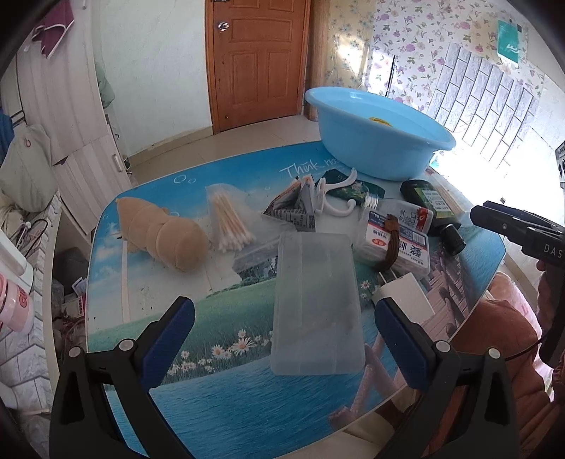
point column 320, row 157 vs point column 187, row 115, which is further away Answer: Point column 187, row 115.
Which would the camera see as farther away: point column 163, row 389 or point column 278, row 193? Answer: Point column 278, row 193.
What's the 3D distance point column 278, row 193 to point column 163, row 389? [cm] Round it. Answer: 24cm.
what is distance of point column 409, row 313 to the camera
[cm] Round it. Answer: 14cm.
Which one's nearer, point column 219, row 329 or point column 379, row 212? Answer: Point column 219, row 329.
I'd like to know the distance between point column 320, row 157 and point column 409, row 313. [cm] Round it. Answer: 26cm.
